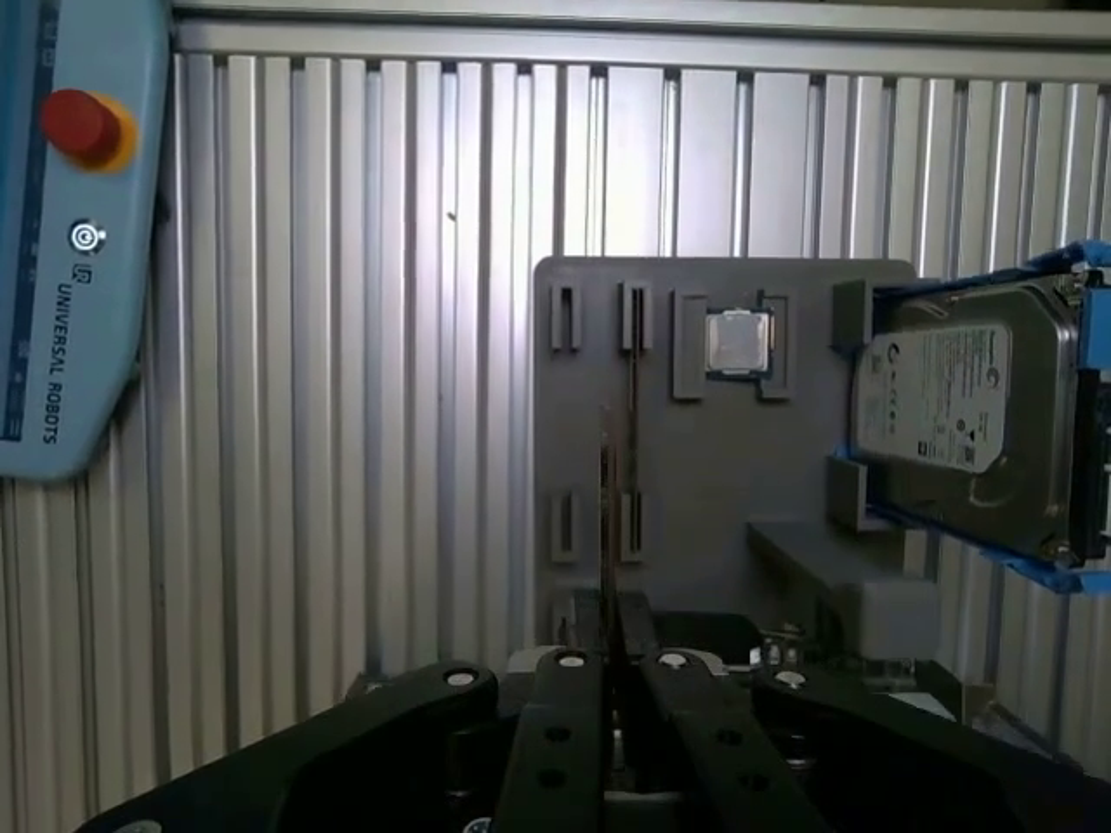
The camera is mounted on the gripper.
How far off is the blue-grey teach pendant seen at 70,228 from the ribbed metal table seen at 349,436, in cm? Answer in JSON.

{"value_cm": 16.6}

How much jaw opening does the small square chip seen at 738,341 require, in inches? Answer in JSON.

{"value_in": 1.4}

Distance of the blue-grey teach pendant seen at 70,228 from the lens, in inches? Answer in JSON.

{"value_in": 12.9}

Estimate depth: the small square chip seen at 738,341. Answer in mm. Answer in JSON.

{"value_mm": 358}

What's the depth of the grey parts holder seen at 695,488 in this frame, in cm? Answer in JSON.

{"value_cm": 37.2}

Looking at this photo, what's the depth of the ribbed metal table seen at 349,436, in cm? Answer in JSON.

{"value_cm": 37.3}

